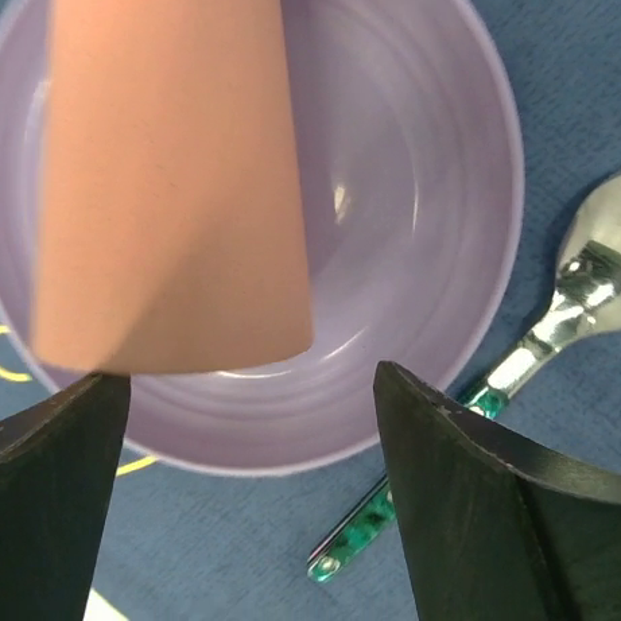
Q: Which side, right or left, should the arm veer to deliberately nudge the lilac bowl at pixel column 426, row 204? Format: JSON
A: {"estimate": "right"}
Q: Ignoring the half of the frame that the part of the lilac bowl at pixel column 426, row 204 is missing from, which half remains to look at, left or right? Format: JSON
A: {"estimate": "right"}
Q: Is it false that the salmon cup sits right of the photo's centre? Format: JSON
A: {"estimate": "yes"}
